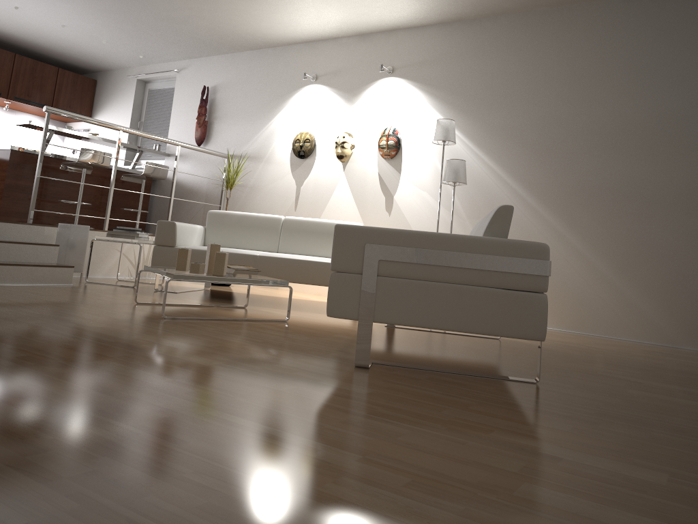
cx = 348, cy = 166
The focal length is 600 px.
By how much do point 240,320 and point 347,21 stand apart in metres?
3.58

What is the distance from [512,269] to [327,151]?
4.17m

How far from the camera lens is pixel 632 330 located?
15.0ft

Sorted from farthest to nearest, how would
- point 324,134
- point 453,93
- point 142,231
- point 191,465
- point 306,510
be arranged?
point 324,134
point 453,93
point 142,231
point 191,465
point 306,510

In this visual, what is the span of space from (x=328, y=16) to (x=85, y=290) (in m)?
3.42

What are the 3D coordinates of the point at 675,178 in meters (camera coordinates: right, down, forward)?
(2.51, 0.09, 4.59)

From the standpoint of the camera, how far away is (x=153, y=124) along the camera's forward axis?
835 centimetres

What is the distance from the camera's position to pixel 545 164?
5.15m

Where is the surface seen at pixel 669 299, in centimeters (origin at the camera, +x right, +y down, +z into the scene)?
(240, 100, 447)

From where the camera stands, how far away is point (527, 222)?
5.15 meters

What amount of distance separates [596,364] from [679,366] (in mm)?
625

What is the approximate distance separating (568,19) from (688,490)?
4556 millimetres

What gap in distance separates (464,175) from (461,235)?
2474 mm

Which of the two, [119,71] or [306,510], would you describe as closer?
[306,510]

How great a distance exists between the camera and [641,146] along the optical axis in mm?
4761

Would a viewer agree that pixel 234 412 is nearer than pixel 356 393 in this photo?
Yes

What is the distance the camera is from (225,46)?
23.9 ft

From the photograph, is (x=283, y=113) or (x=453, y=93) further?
(x=283, y=113)

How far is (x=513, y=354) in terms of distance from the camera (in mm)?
3248

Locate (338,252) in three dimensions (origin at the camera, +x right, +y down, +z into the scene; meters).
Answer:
(-0.04, 0.37, 2.53)

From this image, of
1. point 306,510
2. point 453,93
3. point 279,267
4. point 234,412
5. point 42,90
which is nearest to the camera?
point 306,510

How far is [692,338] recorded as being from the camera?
4351 mm

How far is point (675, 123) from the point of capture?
15.3 feet
